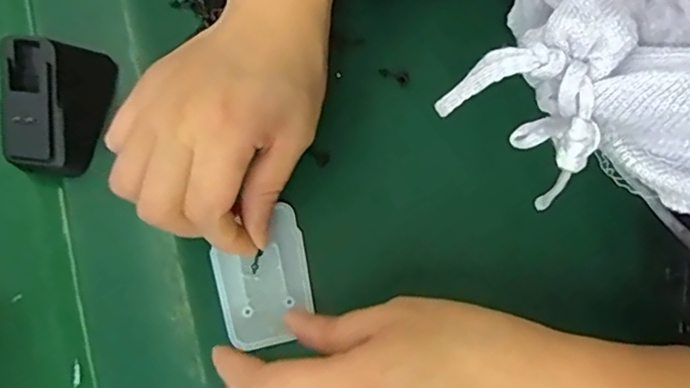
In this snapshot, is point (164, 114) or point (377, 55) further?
point (377, 55)

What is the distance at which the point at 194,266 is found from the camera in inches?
11.93

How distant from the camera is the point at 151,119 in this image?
10.24 inches

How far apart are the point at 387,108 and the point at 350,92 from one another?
0.91 inches

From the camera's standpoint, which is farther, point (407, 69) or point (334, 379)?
point (407, 69)

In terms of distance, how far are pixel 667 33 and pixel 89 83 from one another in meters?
0.273

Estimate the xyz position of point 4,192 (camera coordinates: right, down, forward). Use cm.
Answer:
(-17.8, -0.1, 32.1)

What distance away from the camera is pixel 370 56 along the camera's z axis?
335 mm

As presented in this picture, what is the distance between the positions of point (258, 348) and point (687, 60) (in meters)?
0.220

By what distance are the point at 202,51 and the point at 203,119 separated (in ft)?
0.120

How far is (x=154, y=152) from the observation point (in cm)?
25.7

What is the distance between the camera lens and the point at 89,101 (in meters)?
0.318

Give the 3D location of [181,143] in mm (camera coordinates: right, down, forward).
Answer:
(-68, -21, 251)

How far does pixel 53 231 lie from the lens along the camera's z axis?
0.313 meters

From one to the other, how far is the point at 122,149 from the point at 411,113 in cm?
15.0

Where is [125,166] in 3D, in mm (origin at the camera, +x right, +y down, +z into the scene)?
(-95, -12, 263)

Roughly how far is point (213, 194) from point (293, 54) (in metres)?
0.071

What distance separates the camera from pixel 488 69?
0.196m

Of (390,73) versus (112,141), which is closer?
(112,141)

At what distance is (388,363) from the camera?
221mm

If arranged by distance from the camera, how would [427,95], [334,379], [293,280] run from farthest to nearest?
[427,95], [293,280], [334,379]

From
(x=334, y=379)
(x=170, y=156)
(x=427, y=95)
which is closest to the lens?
(x=334, y=379)

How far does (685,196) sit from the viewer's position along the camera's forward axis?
186 millimetres
